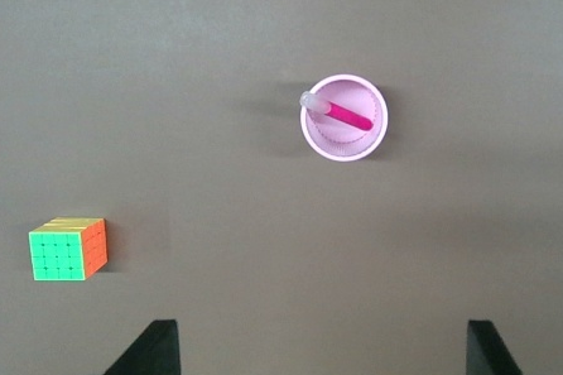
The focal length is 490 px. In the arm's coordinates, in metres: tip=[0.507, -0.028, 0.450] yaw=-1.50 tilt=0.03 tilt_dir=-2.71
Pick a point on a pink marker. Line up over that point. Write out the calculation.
Pink marker: pixel (341, 111)
Spot straight below the gripper: (343, 176)
Gap right in the picture ≈ 0.001 m
Gap up in the picture ≈ 0.081 m
Picture right, in the arm's axes = (cos(yaw), sin(yaw)) = (cos(-1.50), sin(-1.50)) = (0.071, -0.997)
Picture up, in the arm's axes = (-sin(yaw), cos(yaw)) = (0.997, 0.071)
Move = gap right × picture right + gap up × picture up = 0.001 × (0.071, -0.997) + 0.081 × (0.997, 0.071) = (0.081, 0.005) m
New position = tip + move = (0.507, -0.028) + (0.081, 0.005) = (0.588, -0.023) m
Length of the move = √(0.081² + 0.005²) = 0.081 m
Lined up already (within 0.02 m)? 0.081 ≥ 0.02, so no
